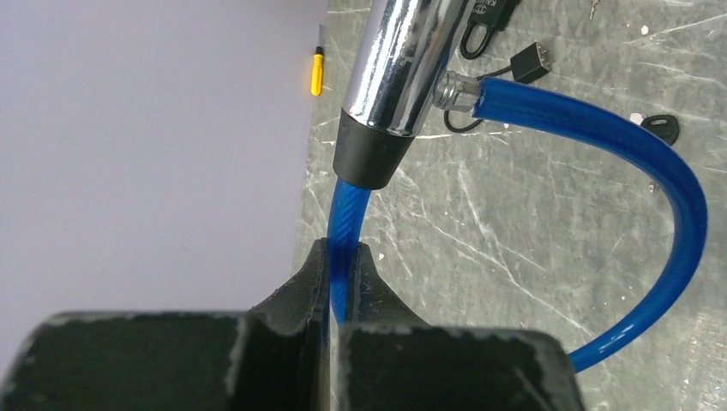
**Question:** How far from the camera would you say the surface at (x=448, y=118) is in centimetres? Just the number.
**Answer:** 48.5

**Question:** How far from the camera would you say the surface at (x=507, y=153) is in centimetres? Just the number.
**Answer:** 41.4

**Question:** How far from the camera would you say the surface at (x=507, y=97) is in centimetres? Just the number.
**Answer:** 11.0

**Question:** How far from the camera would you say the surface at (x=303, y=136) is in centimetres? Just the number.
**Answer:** 76.7

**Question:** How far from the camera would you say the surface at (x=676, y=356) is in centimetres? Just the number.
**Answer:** 28.5

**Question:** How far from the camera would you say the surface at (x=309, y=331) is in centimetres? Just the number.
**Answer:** 6.4

